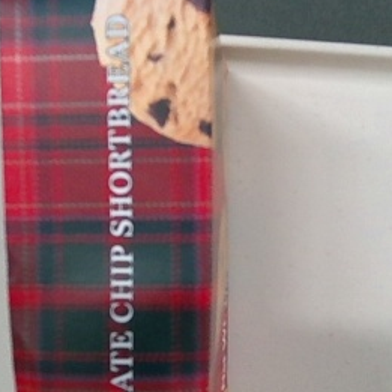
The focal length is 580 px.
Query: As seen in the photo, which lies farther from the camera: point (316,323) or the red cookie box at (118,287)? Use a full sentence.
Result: Of point (316,323) and the red cookie box at (118,287), the more distant from the viewpoint is point (316,323).
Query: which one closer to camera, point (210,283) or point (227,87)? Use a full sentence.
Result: Between point (210,283) and point (227,87), the lens is nearest to point (210,283).
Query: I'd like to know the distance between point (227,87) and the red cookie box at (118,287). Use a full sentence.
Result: distance from point (227,87) to the red cookie box at (118,287) is roughly 10.4 centimeters
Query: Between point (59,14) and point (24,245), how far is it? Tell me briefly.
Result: The 3D distance between point (24,245) and point (59,14) comes to 4.2 centimeters.
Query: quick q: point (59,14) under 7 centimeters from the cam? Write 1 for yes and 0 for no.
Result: 0
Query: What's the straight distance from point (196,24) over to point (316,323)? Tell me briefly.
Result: The 3D distance between point (196,24) and point (316,323) comes to 11.9 centimeters.
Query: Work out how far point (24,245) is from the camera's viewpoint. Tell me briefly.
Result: The distance from the camera to point (24,245) is 10.6 centimeters.
